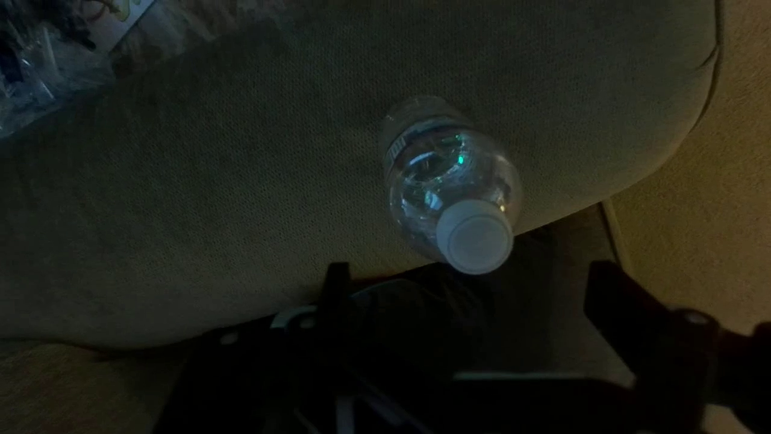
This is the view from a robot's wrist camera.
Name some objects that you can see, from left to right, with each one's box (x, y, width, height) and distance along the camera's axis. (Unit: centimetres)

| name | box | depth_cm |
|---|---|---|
| clear plastic bag | [0, 0, 114, 138] | 41.0 |
| beige couch | [0, 0, 719, 347] | 36.9 |
| clear plastic bottle | [380, 96, 142, 178] | 17.9 |

